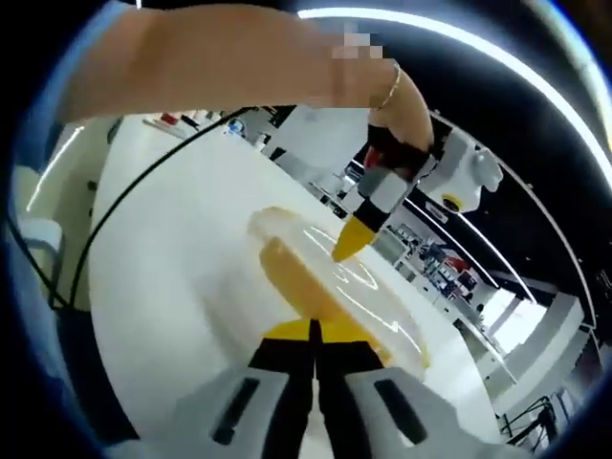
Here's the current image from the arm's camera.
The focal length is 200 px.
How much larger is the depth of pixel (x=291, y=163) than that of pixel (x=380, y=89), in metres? Approximately 2.699 m
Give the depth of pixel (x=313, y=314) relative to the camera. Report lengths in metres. Approximately 0.129 m
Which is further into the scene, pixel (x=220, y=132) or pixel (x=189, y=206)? Pixel (x=220, y=132)
